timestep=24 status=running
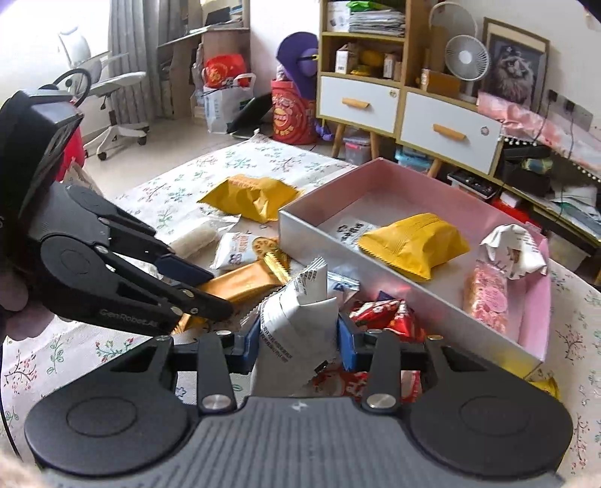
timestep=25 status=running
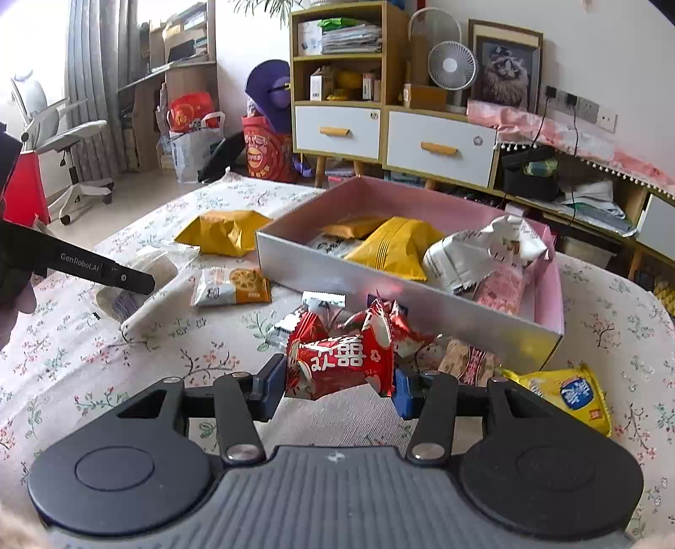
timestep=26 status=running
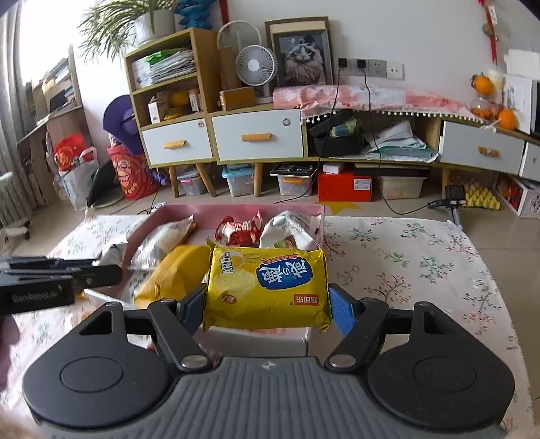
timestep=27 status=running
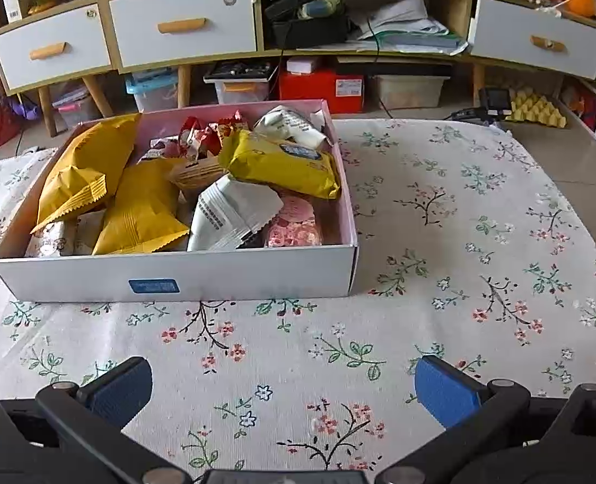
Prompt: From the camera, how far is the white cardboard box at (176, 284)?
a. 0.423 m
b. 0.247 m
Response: b

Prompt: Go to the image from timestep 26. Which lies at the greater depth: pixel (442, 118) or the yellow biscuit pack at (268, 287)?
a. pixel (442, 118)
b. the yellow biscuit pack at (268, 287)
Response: a

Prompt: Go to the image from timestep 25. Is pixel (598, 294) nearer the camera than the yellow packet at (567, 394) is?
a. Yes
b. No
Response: b

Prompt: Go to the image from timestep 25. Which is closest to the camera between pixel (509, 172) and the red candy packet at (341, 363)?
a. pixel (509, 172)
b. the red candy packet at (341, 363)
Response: b

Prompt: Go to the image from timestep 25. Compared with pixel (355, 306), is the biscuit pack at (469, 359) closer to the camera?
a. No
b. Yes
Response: b

